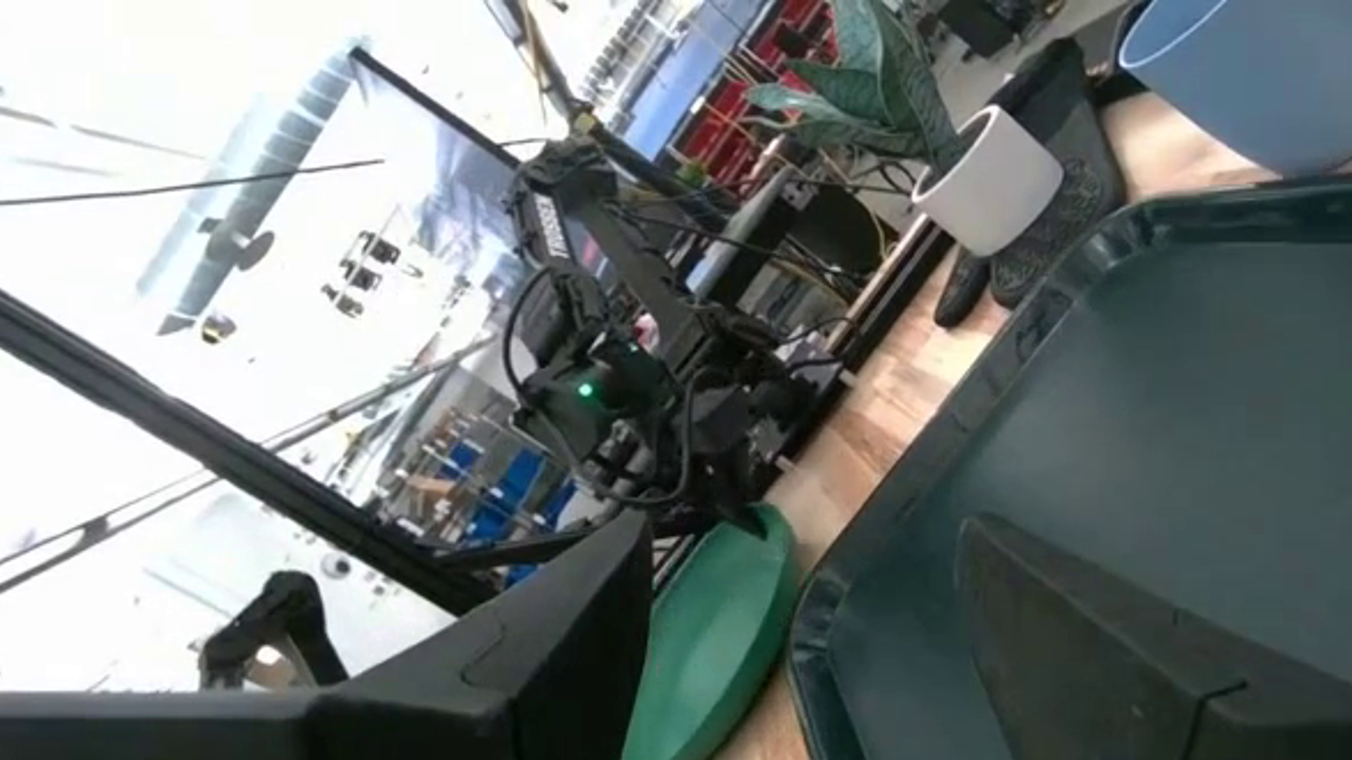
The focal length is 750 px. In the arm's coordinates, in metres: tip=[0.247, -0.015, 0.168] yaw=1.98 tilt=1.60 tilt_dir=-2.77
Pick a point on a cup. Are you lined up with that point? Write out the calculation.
Cup: pixel (1270, 67)
Where the gripper would land if it went straight down: below the image
Error right in the image ≈ 0.218 m
Error up in the image ≈ 0.269 m
Image right, in the arm's axes = (cos(yaw), sin(yaw)) = (cos(1.98), sin(1.98)) = (-0.398, 0.917)
Image up, in the arm's axes = (-sin(yaw), cos(yaw)) = (-0.917, -0.398)
Move = error right · image right + error up · image up = 0.218 · (-0.398, 0.917) + 0.269 · (-0.917, -0.398) = (-0.333, 0.093) m
Target = tip + move = (0.247, -0.015) + (-0.333, 0.093) = (-0.086, 0.078) m
Length of the move = √((-0.333)² + 0.093²) = 0.346 m
Lined up (within 0.02 m)? 0.346 ≥ 0.02, so no
